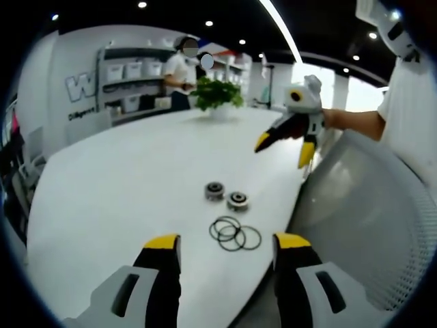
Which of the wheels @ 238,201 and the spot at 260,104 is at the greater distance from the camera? That's the spot at 260,104.
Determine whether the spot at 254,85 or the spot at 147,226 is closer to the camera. The spot at 147,226 is the nearer one.
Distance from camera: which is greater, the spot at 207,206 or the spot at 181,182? The spot at 181,182.
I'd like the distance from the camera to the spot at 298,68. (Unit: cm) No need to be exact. Close to 361 cm.
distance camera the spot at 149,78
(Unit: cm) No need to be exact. Depth: 167 cm.
